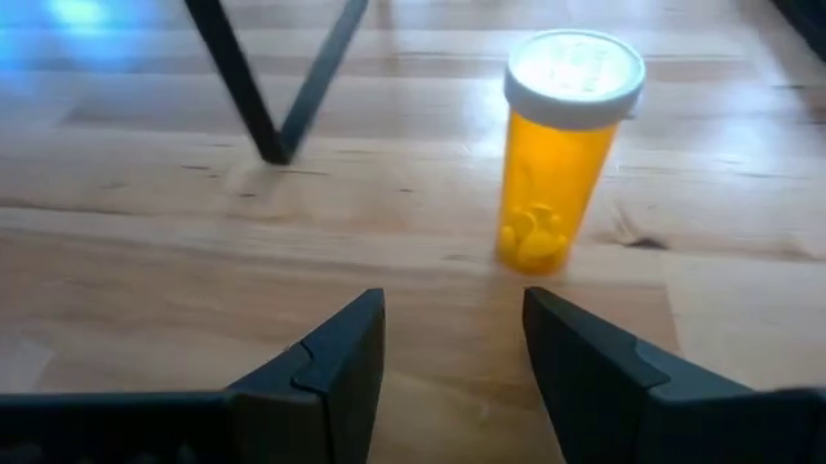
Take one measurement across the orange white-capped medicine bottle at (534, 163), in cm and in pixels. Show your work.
Actual size ≈ 6.2 cm
Edge pixels: (498, 247), (593, 32)
Size in the image = √((593 - 498)² + (247 - 32)²) = 235 px
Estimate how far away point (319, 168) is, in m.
0.161
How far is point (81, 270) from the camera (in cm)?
13.9
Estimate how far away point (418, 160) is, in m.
0.160
